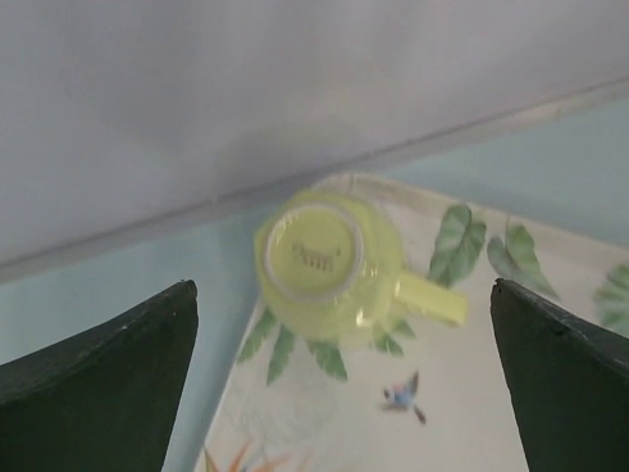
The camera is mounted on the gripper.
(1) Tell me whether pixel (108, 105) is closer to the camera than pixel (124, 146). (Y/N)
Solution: Y
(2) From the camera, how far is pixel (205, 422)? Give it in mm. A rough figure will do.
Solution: 337 millimetres
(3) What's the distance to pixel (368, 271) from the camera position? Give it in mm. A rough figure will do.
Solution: 223 millimetres
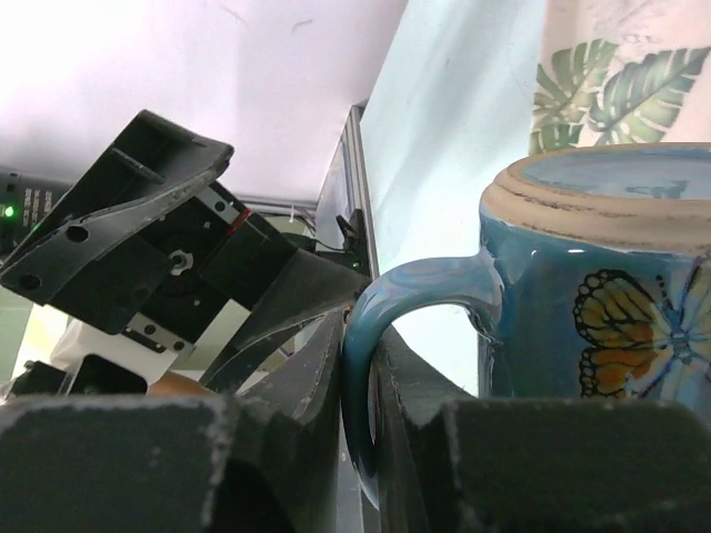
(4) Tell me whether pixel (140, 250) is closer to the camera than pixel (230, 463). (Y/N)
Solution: N
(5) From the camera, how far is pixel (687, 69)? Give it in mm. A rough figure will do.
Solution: 192 millimetres
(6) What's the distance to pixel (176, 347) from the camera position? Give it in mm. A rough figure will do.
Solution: 256 millimetres
